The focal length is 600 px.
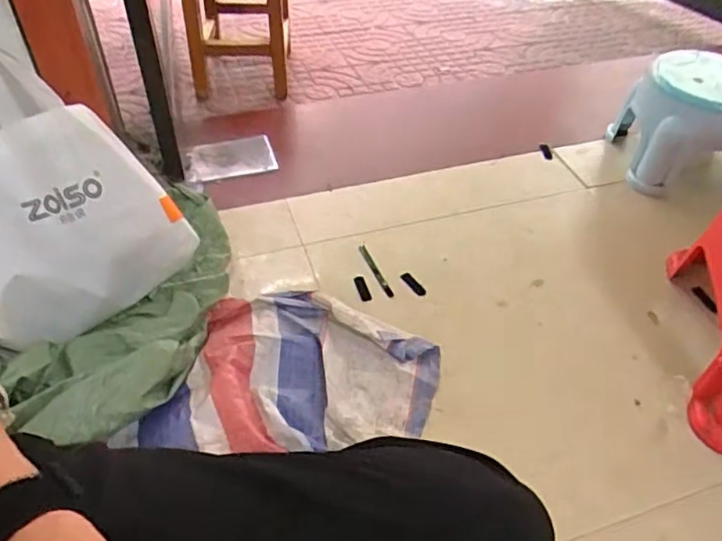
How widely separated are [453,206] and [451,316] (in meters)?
0.270

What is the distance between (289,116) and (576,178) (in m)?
0.621

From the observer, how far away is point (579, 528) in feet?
2.367

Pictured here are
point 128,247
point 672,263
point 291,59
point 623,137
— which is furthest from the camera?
point 291,59

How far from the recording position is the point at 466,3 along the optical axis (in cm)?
221.8

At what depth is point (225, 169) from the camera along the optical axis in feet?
3.824

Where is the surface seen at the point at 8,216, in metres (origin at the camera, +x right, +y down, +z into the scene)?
(-0.456, -0.069, 0.787)

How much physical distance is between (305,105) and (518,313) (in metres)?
0.701

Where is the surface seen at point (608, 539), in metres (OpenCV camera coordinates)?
(0.299, 0.323, 0.712)

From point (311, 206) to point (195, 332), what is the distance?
1.157 feet

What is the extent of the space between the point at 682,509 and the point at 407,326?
44.4cm

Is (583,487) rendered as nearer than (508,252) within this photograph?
Yes

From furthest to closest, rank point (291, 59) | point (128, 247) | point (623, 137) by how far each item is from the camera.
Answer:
point (291, 59) > point (623, 137) > point (128, 247)

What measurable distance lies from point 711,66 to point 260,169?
36.75 inches

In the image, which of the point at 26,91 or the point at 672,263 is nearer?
the point at 26,91

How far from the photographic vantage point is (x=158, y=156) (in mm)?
1146

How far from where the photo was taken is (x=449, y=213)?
3.702 ft

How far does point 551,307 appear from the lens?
0.965 m

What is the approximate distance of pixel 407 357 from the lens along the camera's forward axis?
893 mm

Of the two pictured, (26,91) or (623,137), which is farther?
(623,137)

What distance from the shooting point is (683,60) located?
48.82 inches

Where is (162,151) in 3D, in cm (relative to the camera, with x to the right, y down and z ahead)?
(-37.1, -22.3, 112.8)

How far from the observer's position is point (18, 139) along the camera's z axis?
2.545ft
